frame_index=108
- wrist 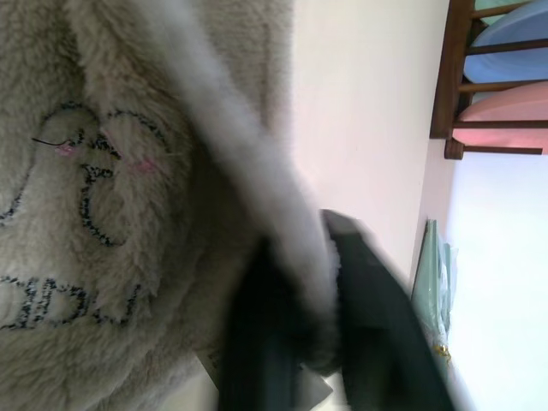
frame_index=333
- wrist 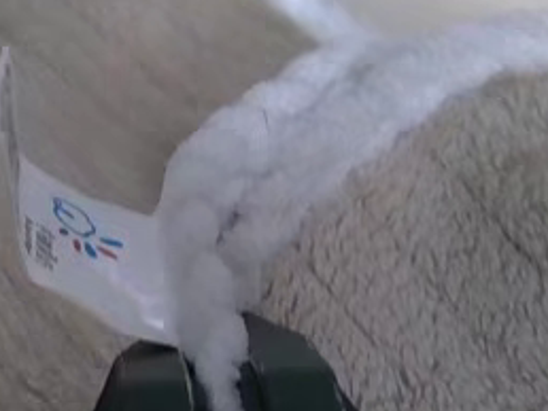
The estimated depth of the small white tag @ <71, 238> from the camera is 95 mm.
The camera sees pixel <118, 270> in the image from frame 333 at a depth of 91 mm.
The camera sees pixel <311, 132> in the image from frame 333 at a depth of 111 mm.
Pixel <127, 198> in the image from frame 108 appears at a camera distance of 70 mm.
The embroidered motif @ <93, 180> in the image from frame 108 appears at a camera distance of 69 mm.
